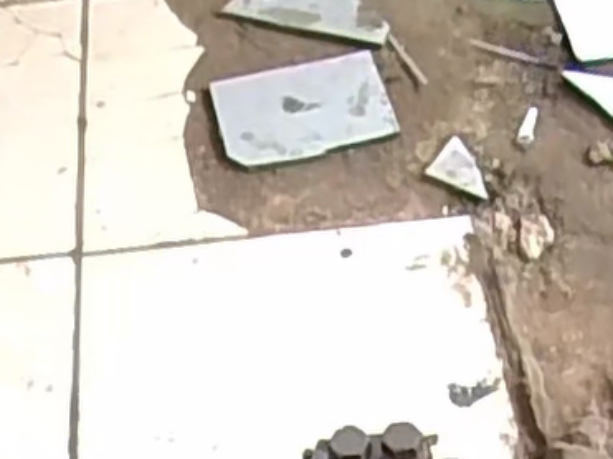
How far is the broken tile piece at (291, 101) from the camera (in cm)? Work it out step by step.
Opposite edges: (218, 128), (387, 94)
True size ≈ 19.1 cm
Apparent size = √((387 - 218)² + (128 - 94)²) = 172 px
Focal length ≈ 1050 px
Distance from the camera = focal length · true size / apparent size = 1050 · 19.1 / 172 = 116.6 cm
